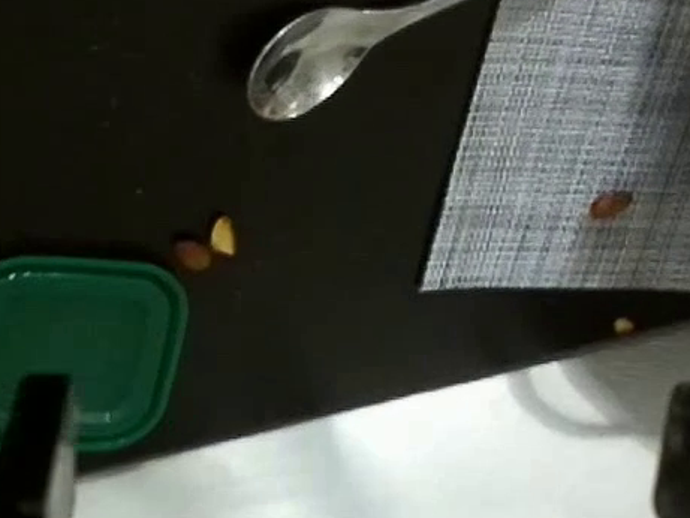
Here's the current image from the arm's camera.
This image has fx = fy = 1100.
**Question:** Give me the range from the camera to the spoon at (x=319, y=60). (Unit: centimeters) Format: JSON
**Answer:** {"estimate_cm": 38.8}

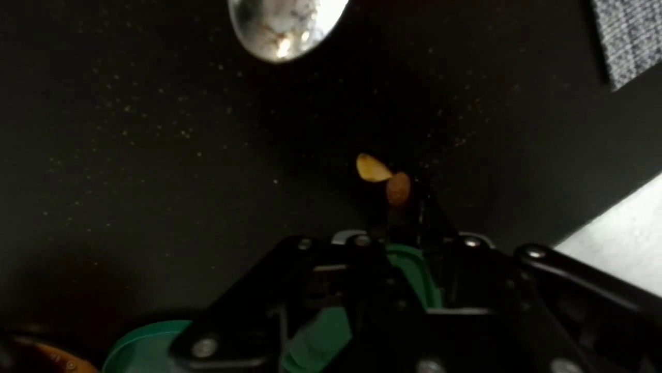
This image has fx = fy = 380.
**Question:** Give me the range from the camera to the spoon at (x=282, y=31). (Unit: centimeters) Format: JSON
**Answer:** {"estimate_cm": 10.3}

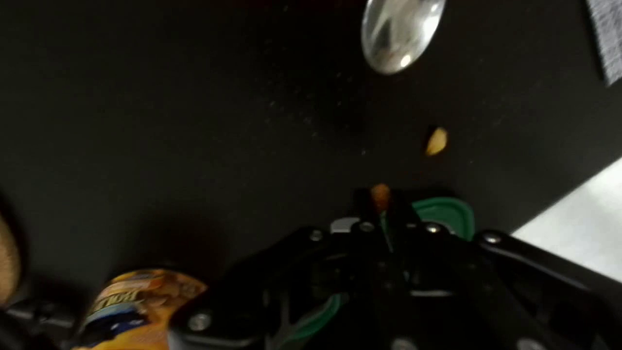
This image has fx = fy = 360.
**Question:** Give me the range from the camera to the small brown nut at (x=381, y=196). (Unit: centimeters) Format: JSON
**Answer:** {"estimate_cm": 16.7}

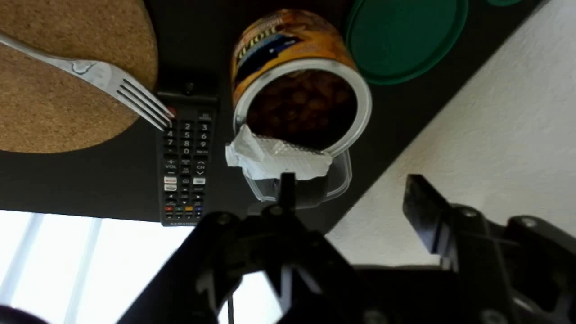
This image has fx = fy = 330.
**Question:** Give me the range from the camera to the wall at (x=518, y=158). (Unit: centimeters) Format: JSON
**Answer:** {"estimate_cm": 25.3}

